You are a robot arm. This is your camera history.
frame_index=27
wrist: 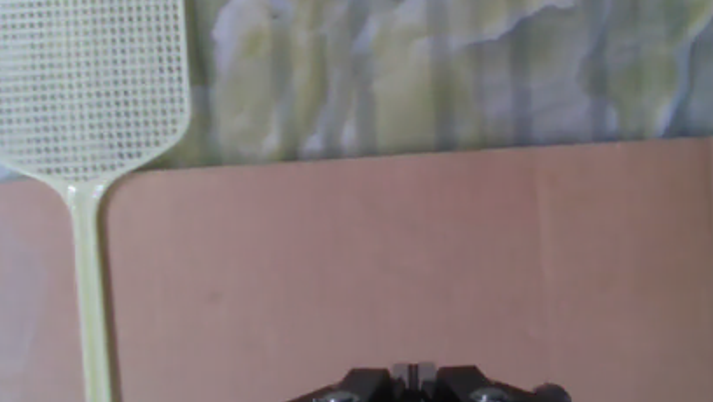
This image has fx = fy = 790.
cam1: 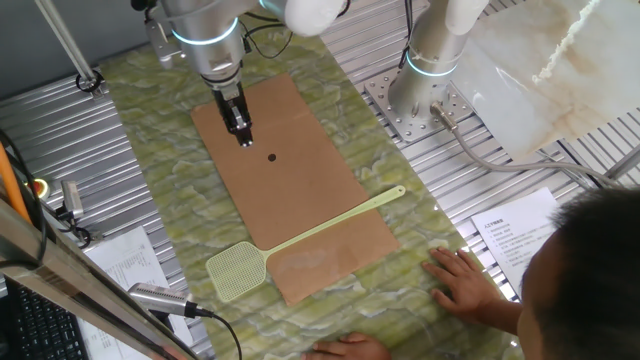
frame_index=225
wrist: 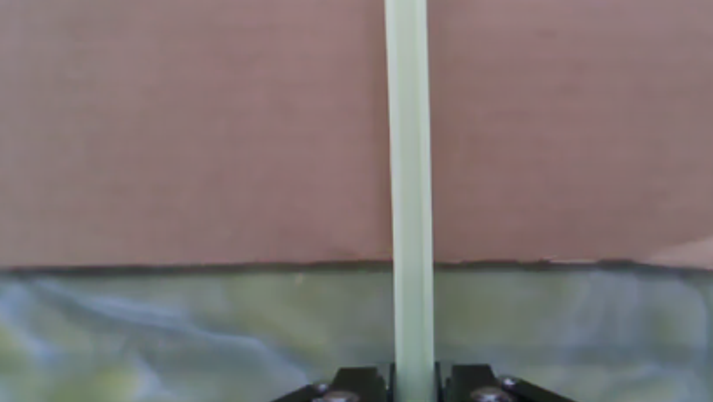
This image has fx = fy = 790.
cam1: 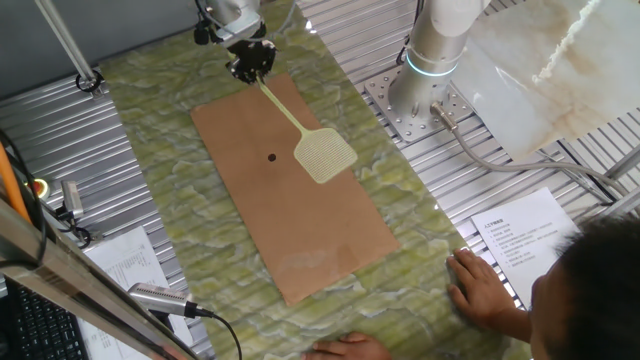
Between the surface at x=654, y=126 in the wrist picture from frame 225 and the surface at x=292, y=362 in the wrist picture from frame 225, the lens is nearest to the surface at x=654, y=126 in the wrist picture from frame 225.
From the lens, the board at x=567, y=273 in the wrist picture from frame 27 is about 39.4 cm away.
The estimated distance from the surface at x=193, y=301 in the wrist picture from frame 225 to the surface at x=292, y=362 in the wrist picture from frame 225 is 4.0 cm.
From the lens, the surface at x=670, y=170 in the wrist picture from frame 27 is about 38.4 cm away.
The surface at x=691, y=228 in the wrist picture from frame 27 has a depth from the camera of 38.7 cm.
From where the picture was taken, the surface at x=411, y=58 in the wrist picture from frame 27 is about 38.8 cm away.
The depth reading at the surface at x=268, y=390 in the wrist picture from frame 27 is 40.5 cm.
